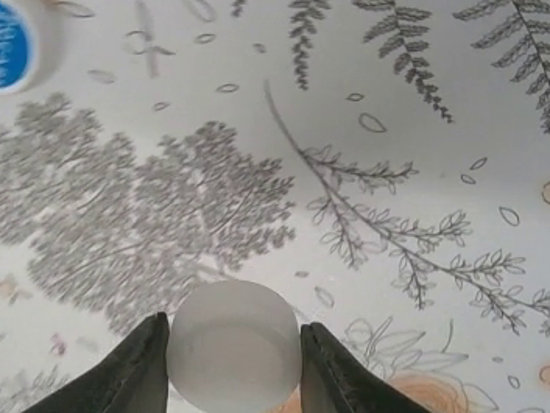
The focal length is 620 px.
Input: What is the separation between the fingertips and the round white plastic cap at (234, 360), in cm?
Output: approx. 1.1 centimeters
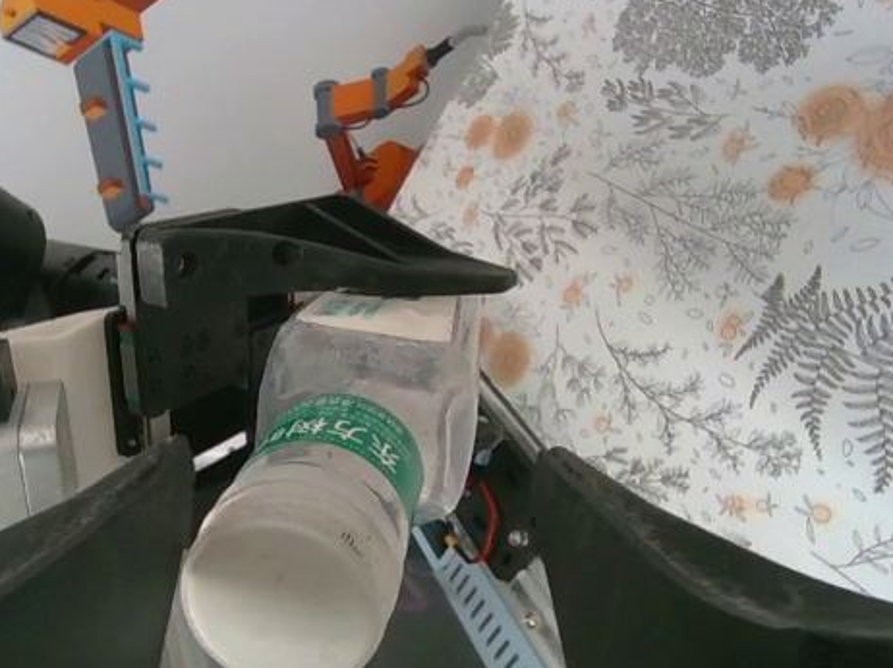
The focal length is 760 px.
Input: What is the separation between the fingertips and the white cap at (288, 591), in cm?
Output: approx. 2.9 centimeters
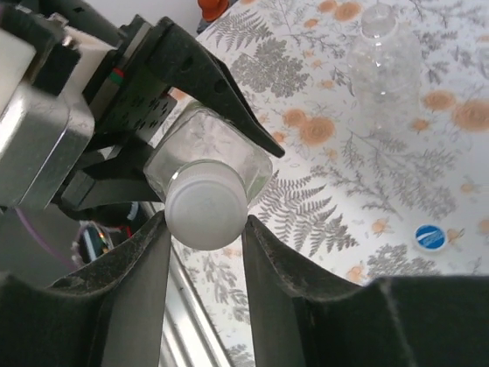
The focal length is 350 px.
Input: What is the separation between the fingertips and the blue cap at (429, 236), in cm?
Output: approx. 28.3 centimeters
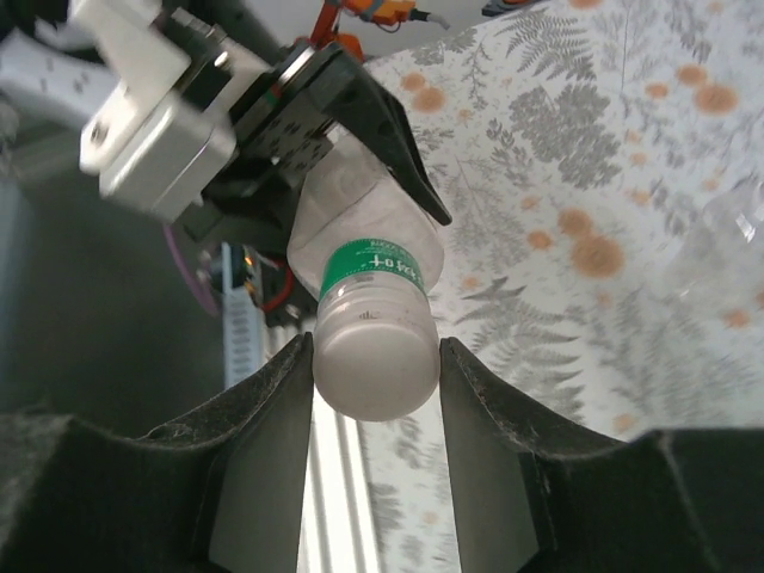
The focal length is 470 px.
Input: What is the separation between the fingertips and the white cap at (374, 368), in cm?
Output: approx. 1.1 centimeters
